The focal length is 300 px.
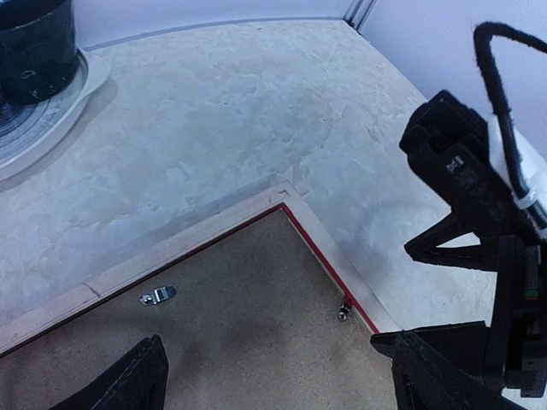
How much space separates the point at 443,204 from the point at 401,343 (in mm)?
264

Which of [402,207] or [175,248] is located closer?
[175,248]

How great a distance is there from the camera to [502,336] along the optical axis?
8.4 cm

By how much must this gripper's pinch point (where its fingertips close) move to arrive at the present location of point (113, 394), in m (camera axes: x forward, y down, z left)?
(-0.034, -0.002, 0.043)

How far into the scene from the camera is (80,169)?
0.668 ft

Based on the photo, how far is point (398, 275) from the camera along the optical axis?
0.24 m

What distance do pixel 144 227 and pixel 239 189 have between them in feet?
0.26

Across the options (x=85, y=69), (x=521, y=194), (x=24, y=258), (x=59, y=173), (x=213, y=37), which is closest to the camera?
(x=521, y=194)

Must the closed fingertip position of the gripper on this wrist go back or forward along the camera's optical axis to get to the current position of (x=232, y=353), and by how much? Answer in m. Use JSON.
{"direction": "forward", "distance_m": 0.073}

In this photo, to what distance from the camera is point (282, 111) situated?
294 millimetres

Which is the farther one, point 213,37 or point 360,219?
point 213,37

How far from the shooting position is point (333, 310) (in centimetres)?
20.0

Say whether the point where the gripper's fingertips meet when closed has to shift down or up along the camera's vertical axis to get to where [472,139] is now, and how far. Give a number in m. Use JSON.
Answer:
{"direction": "up", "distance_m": 0.072}

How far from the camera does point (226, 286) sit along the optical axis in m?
0.19

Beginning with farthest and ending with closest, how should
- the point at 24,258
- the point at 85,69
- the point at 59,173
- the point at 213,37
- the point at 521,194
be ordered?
1. the point at 213,37
2. the point at 85,69
3. the point at 59,173
4. the point at 24,258
5. the point at 521,194

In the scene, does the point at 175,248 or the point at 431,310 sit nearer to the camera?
the point at 175,248

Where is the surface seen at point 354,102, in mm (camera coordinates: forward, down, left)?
(339, -124, -96)

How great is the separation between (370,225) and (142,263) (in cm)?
18.8

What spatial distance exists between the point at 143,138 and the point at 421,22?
512mm

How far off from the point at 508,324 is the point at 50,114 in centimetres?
33.5

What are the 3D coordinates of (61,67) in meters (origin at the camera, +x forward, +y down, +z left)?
(0.202, -0.123, 0.188)

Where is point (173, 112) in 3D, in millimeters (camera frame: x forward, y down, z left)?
(256, -85, 91)

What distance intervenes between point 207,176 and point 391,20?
0.51m

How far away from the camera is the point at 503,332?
8.5 cm

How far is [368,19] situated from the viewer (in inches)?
20.61

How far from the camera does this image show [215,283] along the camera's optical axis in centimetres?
18.6

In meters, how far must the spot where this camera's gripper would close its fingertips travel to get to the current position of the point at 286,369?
0.09
